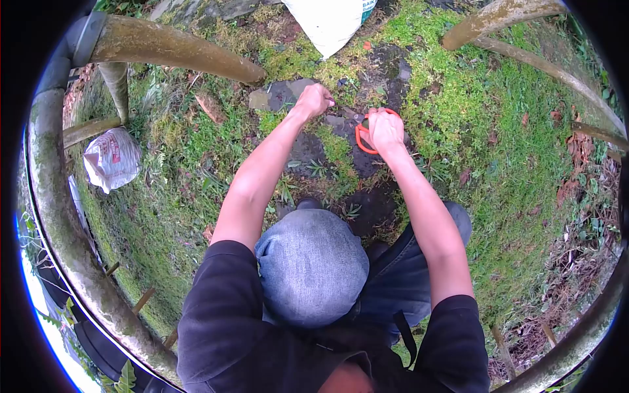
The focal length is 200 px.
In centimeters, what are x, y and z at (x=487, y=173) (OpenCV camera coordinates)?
(56.2, -9.6, 53.0)

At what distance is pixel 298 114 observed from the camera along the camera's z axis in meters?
0.40

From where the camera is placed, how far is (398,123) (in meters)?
0.40

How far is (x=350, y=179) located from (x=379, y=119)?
0.713 feet

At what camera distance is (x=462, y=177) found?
0.55 meters

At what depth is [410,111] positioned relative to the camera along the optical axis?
49.0cm

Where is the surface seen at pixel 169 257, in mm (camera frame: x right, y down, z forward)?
(-1000, 360, 965)

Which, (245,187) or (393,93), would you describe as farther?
(393,93)

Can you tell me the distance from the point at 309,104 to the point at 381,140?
0.18 meters

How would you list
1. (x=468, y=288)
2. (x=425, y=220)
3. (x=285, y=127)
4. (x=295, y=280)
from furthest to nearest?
(x=285, y=127), (x=425, y=220), (x=468, y=288), (x=295, y=280)

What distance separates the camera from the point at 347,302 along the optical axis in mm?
200

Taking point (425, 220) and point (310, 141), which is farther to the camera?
point (310, 141)

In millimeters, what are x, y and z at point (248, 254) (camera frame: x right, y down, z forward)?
(-102, 69, 244)

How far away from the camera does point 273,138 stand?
36.5cm

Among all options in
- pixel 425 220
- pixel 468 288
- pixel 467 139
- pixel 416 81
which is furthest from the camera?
pixel 467 139

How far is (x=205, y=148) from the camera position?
65.3 centimetres

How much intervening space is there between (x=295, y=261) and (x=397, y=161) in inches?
11.44

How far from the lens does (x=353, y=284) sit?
0.617ft

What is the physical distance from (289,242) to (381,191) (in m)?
0.45

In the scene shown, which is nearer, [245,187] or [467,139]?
[245,187]

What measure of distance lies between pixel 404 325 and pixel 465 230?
22.3 cm

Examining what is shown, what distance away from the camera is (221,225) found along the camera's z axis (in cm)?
27.8

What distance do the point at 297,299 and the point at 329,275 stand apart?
43 millimetres
